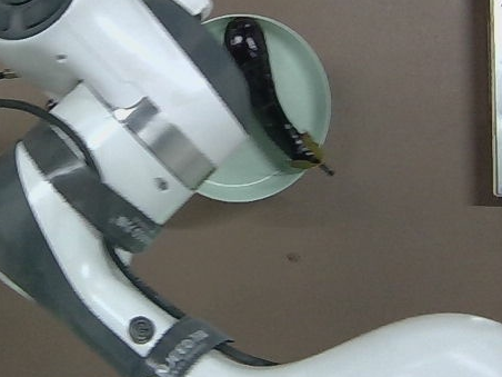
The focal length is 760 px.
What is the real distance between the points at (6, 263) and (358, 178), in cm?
52.9
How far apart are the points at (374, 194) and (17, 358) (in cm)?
43.1
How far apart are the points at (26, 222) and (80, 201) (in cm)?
3.1
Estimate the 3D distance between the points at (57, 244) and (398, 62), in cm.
56.6
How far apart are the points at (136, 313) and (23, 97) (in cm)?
48.8
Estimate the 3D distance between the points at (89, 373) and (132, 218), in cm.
47.9
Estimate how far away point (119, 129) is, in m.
0.41
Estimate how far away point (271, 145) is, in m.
0.77
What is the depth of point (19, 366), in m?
0.82
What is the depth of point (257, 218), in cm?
84.1
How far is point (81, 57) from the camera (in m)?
0.40
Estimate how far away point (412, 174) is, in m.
0.85
